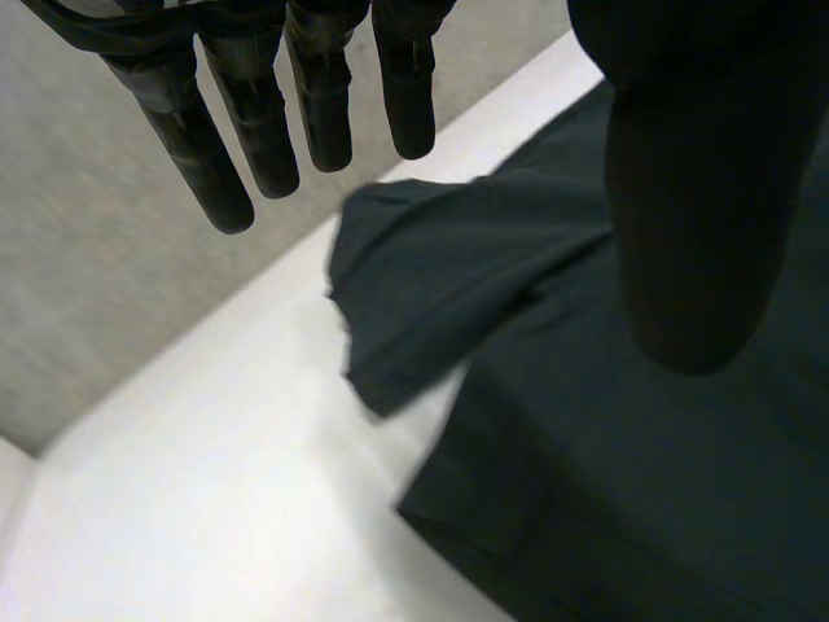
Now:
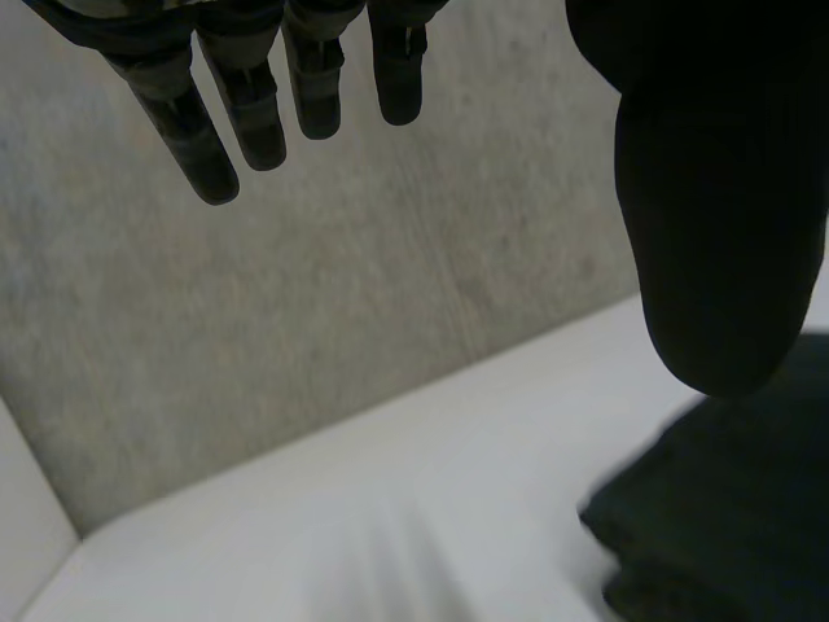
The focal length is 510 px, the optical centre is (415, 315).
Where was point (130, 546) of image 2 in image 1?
[88, 443]
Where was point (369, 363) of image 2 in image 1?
[254, 225]
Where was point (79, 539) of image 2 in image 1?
[34, 458]
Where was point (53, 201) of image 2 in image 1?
out of view
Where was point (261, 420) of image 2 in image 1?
[168, 305]
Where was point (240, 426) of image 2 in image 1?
[150, 317]
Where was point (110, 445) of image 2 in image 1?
[26, 369]
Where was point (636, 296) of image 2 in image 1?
[482, 100]
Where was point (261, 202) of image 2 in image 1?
[80, 84]
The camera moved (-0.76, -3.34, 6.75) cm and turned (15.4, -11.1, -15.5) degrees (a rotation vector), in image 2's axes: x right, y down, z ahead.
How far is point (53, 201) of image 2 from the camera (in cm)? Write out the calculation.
Same point in image 1: out of view, so can't triangulate
Depth ≈ 60.9 cm
